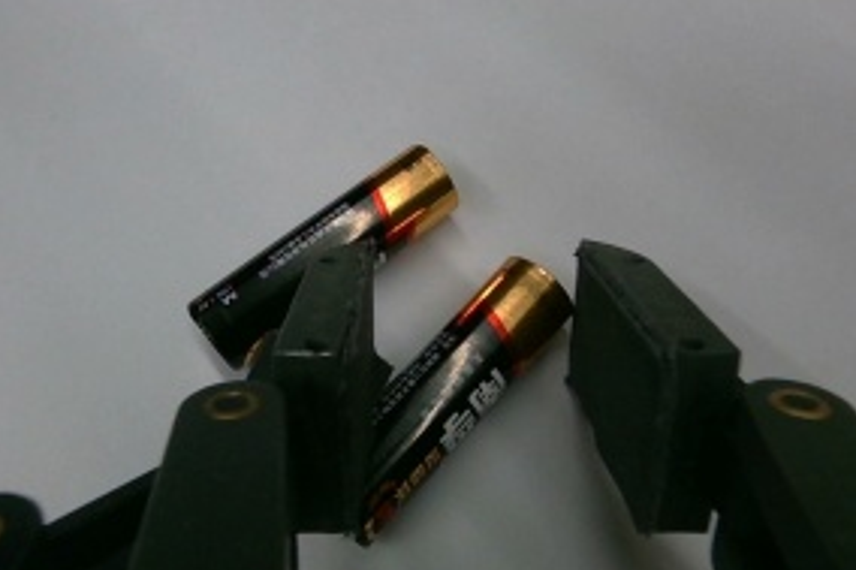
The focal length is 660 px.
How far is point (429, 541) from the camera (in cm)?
10.0
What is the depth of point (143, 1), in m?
0.16
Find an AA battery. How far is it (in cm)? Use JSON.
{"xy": [402, 200], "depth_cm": 11.3}
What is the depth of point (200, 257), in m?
0.12
